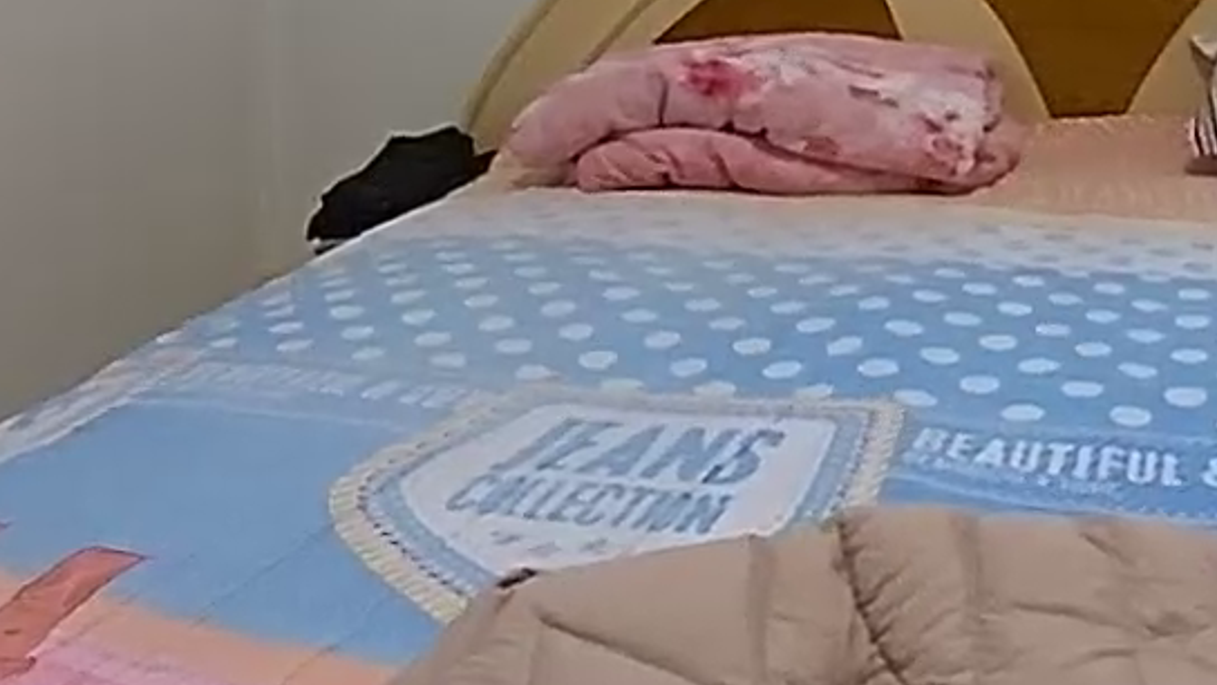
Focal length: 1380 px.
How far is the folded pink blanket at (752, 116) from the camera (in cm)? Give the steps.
Real size ≈ 55.2 cm
Edges: (520, 116), (1005, 116)
Size in pixels = 1005 − 520 = 485 px
Depth = focal length × real size / size in pixels = 1380 × 55.2 / 485 = 157.1 cm
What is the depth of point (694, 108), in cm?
148.8
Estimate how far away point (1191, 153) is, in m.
1.678
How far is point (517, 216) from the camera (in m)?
1.419
